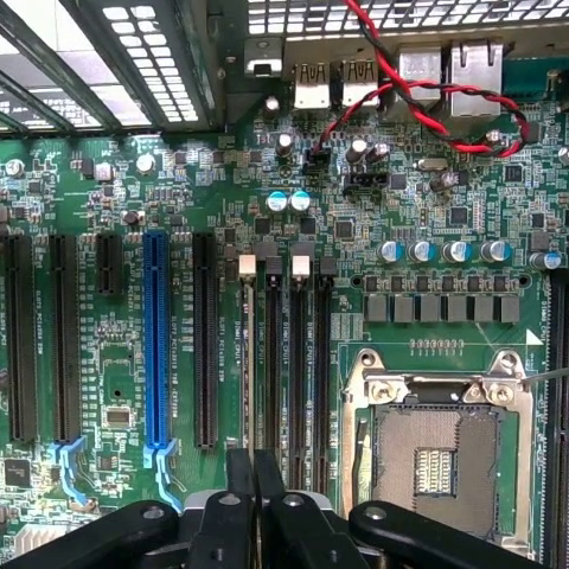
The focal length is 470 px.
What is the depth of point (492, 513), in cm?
19.1
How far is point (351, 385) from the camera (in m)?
0.194
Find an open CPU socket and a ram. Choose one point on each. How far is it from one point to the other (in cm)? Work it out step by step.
Open CPU socket: at (435, 456), depth ≈ 19.2 cm
Ram: at (245, 355), depth ≈ 19.7 cm
Offset in the image plane ≈ 8.9 cm
Depth offset = 19.7 − 19.2 = 0.5 cm
Distance = √(offset in the image plane² + depth offset²) = √(8.9² + 0.5²) = 8.9 cm
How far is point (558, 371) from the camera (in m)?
0.165
